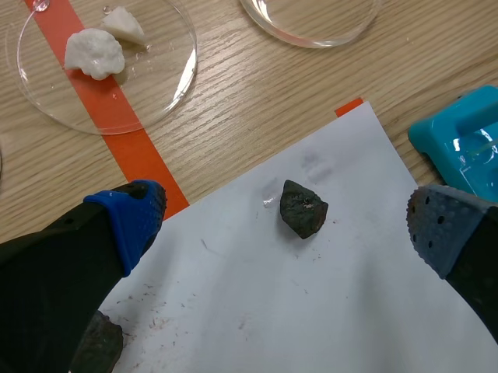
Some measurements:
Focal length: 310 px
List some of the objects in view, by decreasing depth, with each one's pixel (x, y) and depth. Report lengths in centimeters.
1. clear glass dish: [307, 23], 18.0 cm
2. clear glass dish: [156, 77], 16.1 cm
3. white rock: [120, 22], 15.1 cm
4. white paper sheet: [224, 286], 14.7 cm
5. white rock: [96, 52], 14.5 cm
6. dark rock: [301, 209], 14.4 cm
7. dark rock: [100, 347], 12.2 cm

